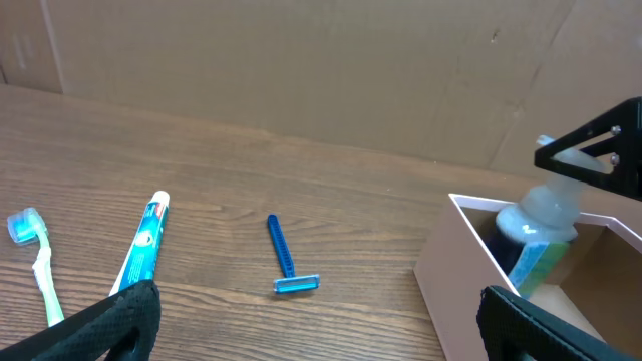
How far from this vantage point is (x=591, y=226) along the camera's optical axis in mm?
332

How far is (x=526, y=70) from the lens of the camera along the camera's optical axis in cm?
55.4

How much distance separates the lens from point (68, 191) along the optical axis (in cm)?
36.6

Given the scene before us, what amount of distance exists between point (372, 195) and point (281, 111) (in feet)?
0.773

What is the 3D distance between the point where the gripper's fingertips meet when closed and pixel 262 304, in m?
0.214

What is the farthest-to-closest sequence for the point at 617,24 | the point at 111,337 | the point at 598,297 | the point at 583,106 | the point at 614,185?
the point at 583,106, the point at 617,24, the point at 598,297, the point at 614,185, the point at 111,337

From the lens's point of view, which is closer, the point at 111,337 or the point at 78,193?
the point at 111,337

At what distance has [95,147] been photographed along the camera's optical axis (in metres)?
0.454

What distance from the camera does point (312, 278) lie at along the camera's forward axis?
301 millimetres

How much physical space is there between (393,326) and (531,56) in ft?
1.674

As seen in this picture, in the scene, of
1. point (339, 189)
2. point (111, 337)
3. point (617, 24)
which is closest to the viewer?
point (111, 337)

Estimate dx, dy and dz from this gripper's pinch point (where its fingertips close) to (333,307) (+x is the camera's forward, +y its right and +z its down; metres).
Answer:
(0.204, 0.011, 0.082)

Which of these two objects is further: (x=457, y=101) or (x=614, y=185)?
(x=457, y=101)

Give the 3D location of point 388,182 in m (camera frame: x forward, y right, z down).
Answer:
(0.530, 0.107, 0.000)

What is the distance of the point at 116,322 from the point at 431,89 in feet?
1.917

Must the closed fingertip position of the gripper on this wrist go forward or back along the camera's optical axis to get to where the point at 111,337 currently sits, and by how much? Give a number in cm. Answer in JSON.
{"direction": "back", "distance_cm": 2.1}

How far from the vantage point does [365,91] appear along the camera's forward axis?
22.59 inches

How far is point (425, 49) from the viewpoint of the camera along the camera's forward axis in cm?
53.7

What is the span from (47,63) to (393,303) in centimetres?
67.2

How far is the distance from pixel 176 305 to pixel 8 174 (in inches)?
11.06

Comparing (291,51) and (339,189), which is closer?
(339,189)

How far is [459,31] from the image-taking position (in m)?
0.523

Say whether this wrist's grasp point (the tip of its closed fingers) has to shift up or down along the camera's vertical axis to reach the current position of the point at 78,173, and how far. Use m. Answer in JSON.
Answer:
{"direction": "up", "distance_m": 0.043}

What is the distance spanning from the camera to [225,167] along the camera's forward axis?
0.473 metres

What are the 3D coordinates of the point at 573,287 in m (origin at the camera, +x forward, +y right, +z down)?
(0.360, 0.280, 0.118)

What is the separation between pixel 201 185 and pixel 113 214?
107 millimetres

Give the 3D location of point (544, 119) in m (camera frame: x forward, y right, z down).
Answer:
(0.600, 0.411, -0.115)
